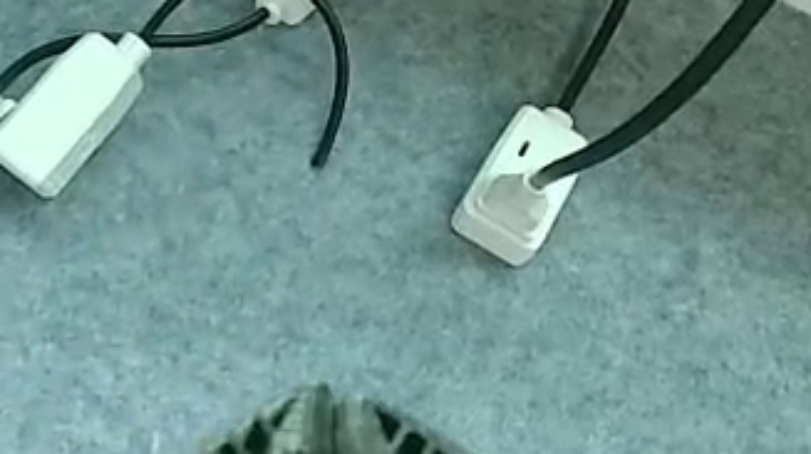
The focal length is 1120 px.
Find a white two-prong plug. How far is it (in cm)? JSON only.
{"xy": [504, 214], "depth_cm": 36.9}
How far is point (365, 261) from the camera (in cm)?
37.9
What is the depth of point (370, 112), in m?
0.402
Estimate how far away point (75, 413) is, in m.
0.339
